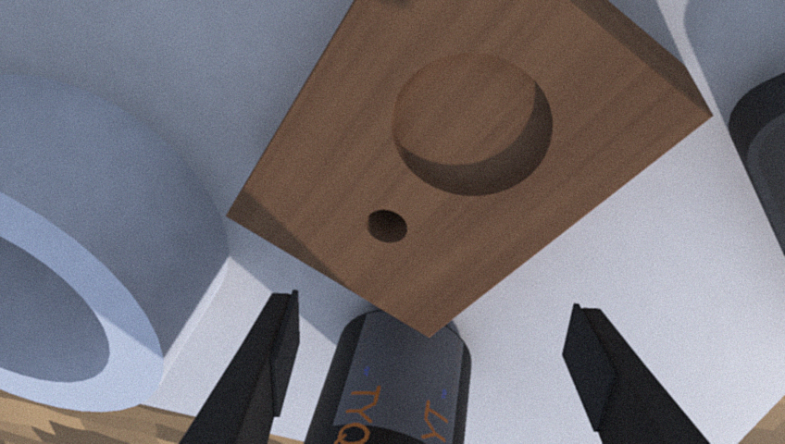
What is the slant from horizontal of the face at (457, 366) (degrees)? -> 90
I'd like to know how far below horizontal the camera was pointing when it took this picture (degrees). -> 50
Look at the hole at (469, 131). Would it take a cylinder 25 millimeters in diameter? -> Yes
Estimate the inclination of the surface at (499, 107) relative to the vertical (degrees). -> 90
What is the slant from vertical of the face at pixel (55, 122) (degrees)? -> 0
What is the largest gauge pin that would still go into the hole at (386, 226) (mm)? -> 11
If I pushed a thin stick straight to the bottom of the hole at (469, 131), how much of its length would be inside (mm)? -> 4
